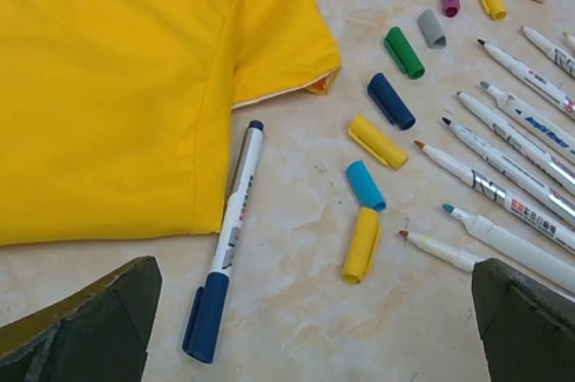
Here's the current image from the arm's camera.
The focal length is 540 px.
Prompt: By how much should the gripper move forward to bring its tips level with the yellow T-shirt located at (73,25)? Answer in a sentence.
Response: Depth-wise, along the approach, the yellow T-shirt located at (73,25) lies in front of the fingers by 16.0 centimeters.

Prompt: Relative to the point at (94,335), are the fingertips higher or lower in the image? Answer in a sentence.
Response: The fingertips are higher in the image.

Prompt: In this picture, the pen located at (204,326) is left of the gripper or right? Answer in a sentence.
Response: Aligning the TCP with the pen located at (204,326) requires a shift to the left.

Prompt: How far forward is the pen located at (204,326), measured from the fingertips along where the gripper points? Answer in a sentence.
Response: The forward distance from the fingertips along the tool axis to the pen located at (204,326) is 3.1 centimeters.

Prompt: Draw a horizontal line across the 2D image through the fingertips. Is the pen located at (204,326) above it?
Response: No.

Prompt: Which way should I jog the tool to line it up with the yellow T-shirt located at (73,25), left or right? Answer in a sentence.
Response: The yellow T-shirt located at (73,25) lies to the gripper's left.

